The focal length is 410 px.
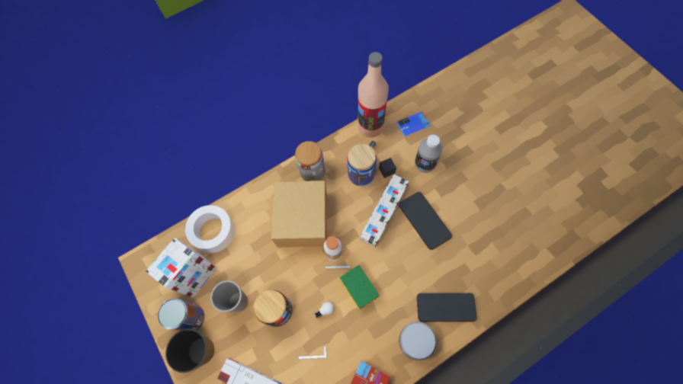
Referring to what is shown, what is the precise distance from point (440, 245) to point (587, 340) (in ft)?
3.298

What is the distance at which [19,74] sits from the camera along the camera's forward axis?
7.229 ft

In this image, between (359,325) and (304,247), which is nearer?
(359,325)

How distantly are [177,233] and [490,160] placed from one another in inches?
34.82

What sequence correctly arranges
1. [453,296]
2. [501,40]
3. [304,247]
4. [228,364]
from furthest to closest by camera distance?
[501,40] > [304,247] > [453,296] > [228,364]

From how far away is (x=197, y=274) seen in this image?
0.991m

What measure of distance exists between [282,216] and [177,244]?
9.84 inches

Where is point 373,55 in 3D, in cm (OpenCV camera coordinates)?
(7.2, -31.1, 93.9)

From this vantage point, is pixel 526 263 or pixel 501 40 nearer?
pixel 526 263

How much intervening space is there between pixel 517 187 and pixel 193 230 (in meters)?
0.873

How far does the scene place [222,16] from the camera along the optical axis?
230.9 centimetres

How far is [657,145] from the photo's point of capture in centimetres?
116.4

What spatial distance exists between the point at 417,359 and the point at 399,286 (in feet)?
0.573

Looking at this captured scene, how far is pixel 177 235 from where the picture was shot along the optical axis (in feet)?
3.642

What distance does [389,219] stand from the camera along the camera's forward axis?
1.093 meters

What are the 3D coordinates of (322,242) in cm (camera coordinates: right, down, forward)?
(-4.9, 12.9, 105.0)

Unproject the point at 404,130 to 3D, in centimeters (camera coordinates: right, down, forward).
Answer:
(18.4, -17.9, 120.6)

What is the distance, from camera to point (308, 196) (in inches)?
41.25

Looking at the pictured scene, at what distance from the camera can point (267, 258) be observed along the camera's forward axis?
1.078 meters

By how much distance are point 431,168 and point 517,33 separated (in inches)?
22.76

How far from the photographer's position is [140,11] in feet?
7.681

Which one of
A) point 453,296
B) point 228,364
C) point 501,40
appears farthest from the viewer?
point 501,40
